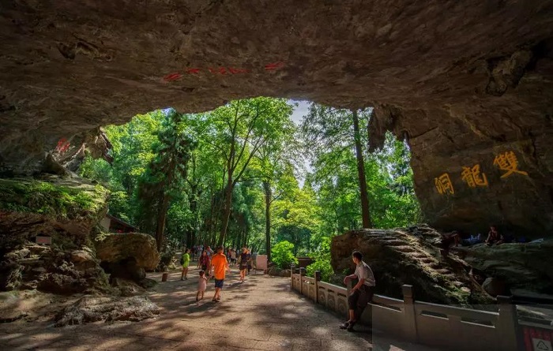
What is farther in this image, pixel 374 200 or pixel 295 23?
pixel 374 200

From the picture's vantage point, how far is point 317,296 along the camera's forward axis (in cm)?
906

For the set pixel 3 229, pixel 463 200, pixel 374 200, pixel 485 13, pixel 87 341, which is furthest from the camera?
pixel 374 200

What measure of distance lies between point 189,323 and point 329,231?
26.9 metres

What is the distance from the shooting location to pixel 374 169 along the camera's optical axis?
719 inches

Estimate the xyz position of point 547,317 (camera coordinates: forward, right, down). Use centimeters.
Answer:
(548, 568, 299)

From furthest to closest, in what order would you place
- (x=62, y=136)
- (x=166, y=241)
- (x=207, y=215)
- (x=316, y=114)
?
(x=207, y=215)
(x=166, y=241)
(x=316, y=114)
(x=62, y=136)

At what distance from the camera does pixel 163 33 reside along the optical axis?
438cm

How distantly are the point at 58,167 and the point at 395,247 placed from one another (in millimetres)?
13148

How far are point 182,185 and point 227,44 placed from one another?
71.5 ft

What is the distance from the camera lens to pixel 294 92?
265 inches

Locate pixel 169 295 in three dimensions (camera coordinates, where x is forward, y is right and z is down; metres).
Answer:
(10.11, -4.15, 4.65)

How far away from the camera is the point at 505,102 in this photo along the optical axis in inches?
299

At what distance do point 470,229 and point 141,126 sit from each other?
25512mm

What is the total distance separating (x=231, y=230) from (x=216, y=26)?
36.4 m

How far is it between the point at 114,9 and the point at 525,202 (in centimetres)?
1346

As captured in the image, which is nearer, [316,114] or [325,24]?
[325,24]

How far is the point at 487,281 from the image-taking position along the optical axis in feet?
26.1

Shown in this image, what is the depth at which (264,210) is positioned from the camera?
41.1 meters

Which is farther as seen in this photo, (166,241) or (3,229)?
(166,241)

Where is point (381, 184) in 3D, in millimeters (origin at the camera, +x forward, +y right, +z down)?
(19297, 7745, 643)

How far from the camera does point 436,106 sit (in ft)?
25.4

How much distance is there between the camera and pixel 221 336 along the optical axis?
18.1ft
